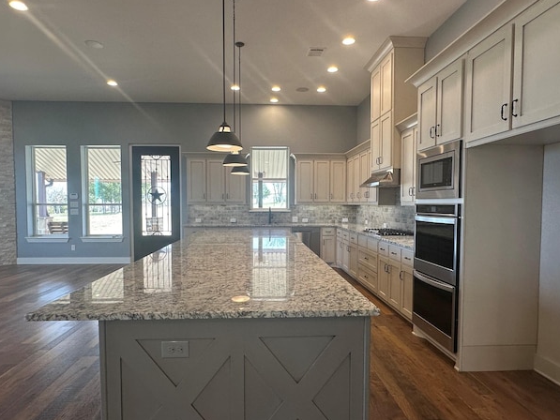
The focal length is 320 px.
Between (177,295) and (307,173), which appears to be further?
(307,173)

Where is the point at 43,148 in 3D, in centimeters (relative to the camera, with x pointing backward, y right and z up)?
(-684, -509, 132)

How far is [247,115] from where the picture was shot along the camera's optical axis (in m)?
6.88

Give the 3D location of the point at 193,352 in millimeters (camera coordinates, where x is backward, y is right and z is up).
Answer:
(-1296, -351, -577)

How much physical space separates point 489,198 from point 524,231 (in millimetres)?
390

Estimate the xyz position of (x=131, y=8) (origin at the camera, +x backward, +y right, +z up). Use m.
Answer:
(-3.44, -1.58, 2.14)

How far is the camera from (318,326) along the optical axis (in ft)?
4.31

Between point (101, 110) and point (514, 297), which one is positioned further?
point (101, 110)

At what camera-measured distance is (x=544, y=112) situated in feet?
6.18

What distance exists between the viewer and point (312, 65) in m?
4.89

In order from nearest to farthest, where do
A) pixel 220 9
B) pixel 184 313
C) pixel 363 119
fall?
1. pixel 184 313
2. pixel 220 9
3. pixel 363 119

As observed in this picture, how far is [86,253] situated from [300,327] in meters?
6.93

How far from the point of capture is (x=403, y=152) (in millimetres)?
4191

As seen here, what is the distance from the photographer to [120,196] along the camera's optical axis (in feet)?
22.7

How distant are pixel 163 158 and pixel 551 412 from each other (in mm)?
6842

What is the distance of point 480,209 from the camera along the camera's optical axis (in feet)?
8.37

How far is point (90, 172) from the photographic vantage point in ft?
22.8

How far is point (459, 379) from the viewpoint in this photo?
2.49m

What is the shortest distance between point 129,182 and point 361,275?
5067 mm

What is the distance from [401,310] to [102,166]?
6511 mm

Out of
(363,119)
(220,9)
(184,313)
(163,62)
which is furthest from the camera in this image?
(363,119)

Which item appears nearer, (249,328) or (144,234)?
(249,328)

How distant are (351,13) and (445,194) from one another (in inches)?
88.0
